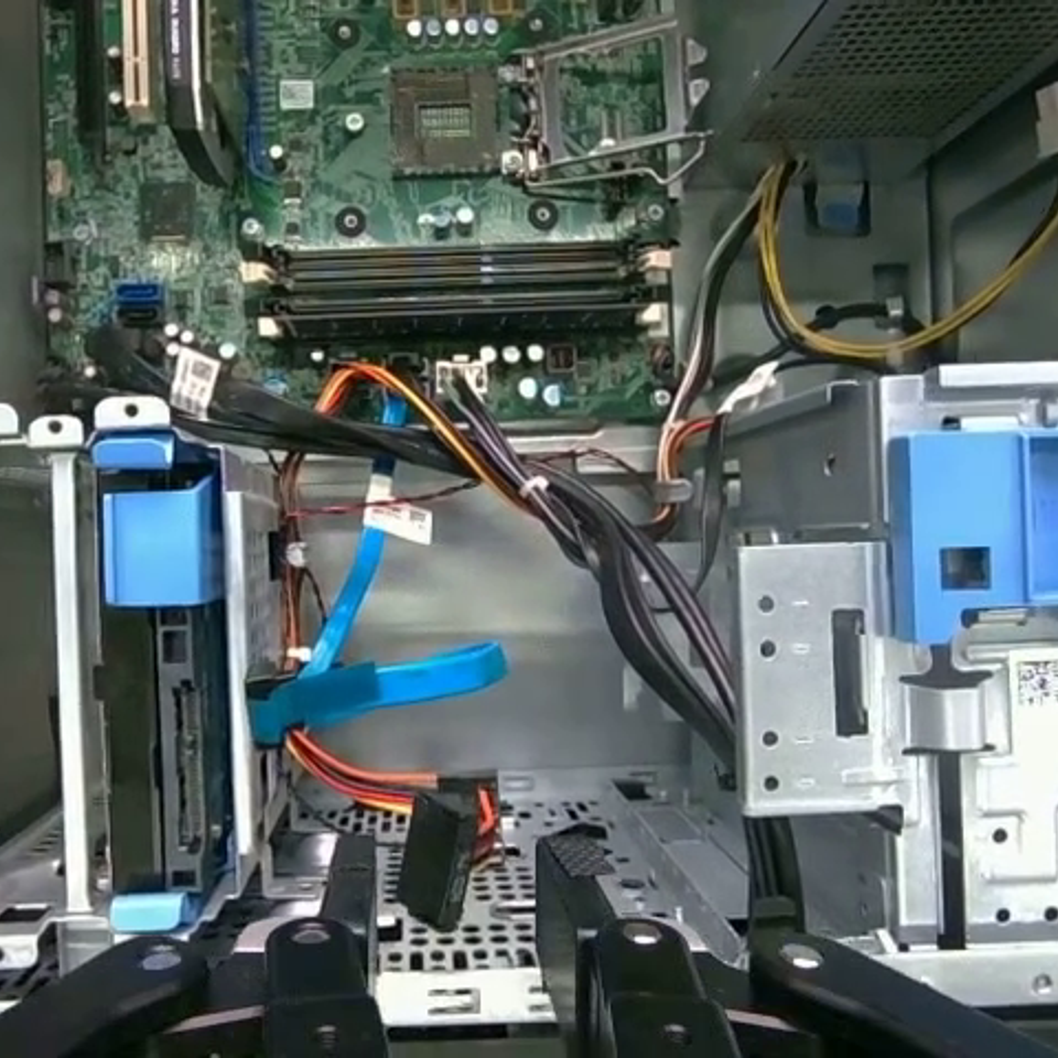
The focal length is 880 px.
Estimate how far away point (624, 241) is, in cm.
32.7
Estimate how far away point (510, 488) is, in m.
0.28
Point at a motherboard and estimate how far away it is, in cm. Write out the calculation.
Position in the image: (294, 188)
Endpoints: (47, 210), (673, 210)
Apparent span = 673 - 47 = 626 px
True span ≈ 24.4 cm
Distance from the camera = focal length * true span / apparent span = 880 * 24.4 / 626 = 34.3 cm
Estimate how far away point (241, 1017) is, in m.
0.10
